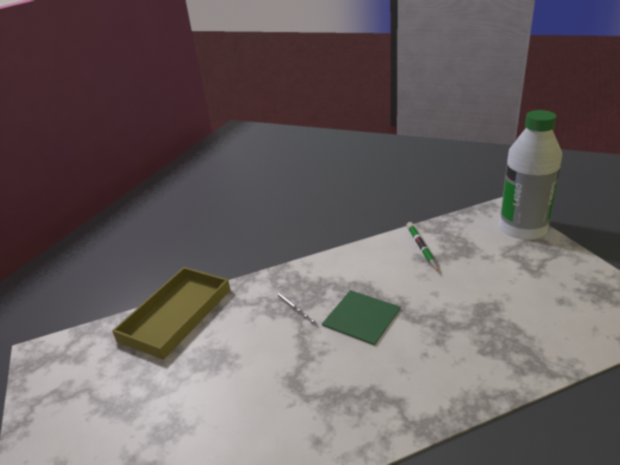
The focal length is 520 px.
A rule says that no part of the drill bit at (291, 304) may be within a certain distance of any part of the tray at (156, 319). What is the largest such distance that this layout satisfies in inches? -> 2.3
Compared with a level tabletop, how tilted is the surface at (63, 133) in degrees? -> 90
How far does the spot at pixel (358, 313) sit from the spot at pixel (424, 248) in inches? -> 5.2
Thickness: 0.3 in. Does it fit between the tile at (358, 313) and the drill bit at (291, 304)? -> No
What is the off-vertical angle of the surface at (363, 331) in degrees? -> 90
